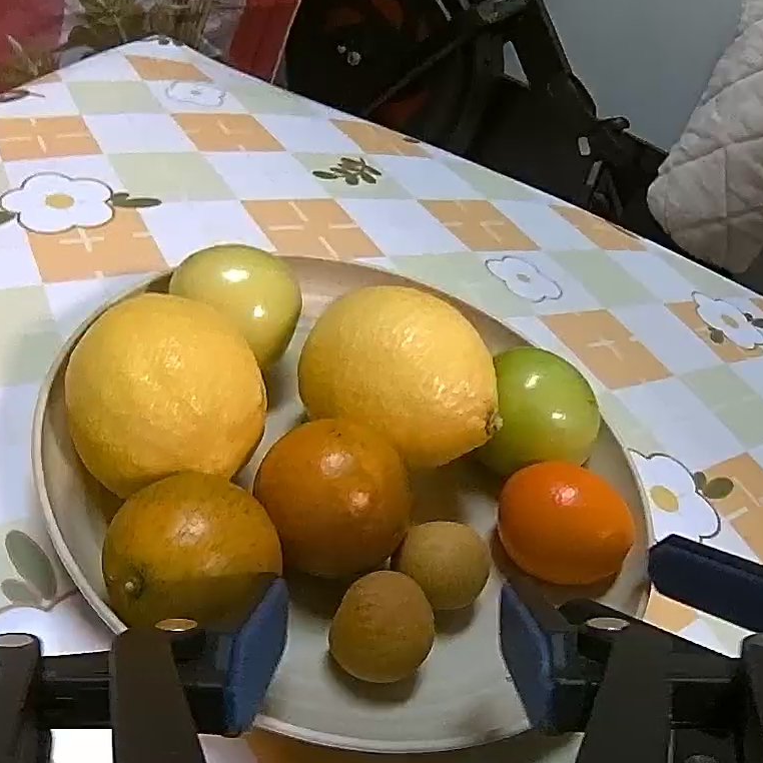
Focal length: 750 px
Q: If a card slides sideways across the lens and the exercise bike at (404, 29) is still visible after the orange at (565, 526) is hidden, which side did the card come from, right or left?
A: right
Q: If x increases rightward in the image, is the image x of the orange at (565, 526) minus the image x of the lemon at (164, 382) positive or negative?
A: positive
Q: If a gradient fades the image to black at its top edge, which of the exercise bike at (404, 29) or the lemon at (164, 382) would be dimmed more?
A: the exercise bike
